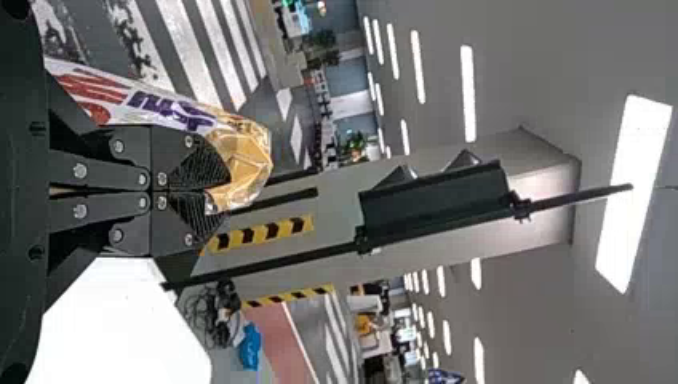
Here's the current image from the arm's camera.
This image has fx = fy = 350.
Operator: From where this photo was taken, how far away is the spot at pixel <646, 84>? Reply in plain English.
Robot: The spot at pixel <646, 84> has a depth from the camera of 1.72 m.
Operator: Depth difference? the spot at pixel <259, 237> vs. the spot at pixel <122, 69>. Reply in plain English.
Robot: The difference in camera distance, the spot at pixel <259, 237> minus the spot at pixel <122, 69>, is 0.54 m.
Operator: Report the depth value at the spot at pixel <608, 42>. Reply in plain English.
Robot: The depth of the spot at pixel <608, 42> is 1.90 m.
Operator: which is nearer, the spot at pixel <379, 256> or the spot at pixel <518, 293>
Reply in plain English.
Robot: Looking at the spot at pixel <379, 256> and the spot at pixel <518, 293>, the camera sits closer to the spot at pixel <379, 256>.
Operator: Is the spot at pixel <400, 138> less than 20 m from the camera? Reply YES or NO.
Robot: YES
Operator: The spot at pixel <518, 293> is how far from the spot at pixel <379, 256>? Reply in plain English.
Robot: Straight-line distance, the spot at pixel <379, 256> to the spot at pixel <518, 293>: 2.33 m.
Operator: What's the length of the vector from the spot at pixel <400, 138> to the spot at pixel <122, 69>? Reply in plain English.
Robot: Measured point to point, the spot at pixel <400, 138> and the spot at pixel <122, 69> are 8.40 m apart.
